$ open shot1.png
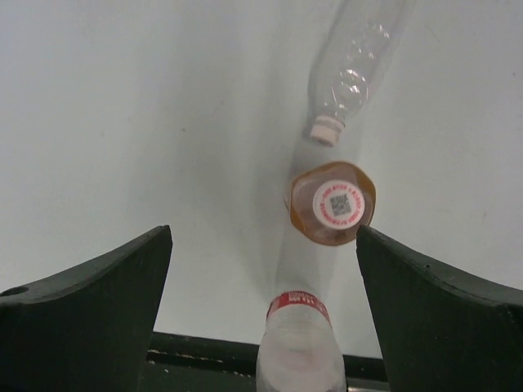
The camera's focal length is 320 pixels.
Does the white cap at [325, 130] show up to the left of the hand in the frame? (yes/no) No
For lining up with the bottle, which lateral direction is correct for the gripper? Right
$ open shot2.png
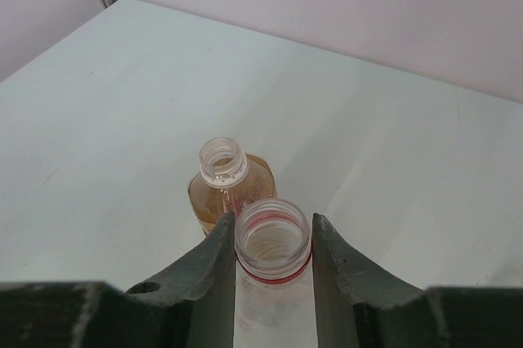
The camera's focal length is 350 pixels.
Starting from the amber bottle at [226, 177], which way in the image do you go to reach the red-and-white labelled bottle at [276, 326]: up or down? Down
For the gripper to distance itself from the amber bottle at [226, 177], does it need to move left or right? Right
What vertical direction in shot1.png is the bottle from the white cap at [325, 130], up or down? Up
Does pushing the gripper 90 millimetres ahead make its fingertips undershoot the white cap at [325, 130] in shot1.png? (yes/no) Yes
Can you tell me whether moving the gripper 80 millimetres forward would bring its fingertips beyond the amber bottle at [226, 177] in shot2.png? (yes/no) Yes
